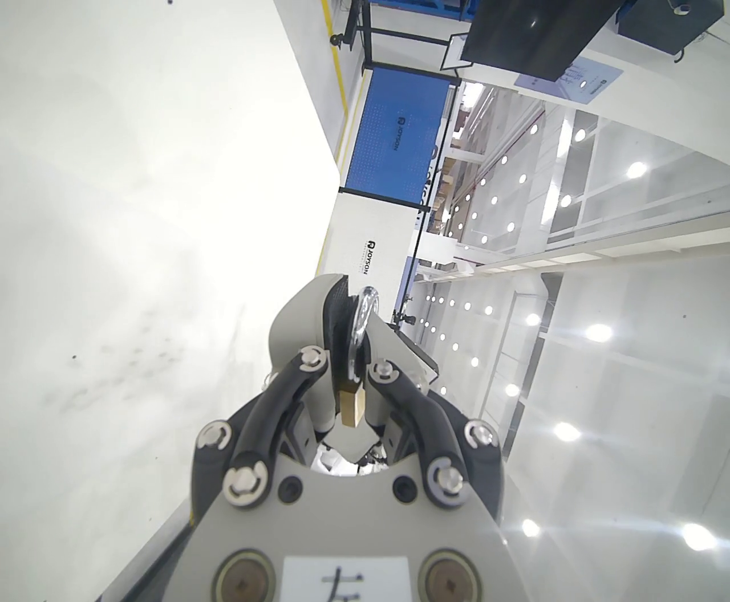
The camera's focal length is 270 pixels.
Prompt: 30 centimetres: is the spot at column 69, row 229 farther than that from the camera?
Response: No.

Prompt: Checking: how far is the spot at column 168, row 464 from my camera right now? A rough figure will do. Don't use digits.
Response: Thirty centimetres.

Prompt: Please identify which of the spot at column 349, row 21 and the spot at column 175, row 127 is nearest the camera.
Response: The spot at column 175, row 127.

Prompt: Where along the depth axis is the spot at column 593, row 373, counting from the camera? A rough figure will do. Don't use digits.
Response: Three hundred seventy-two centimetres.

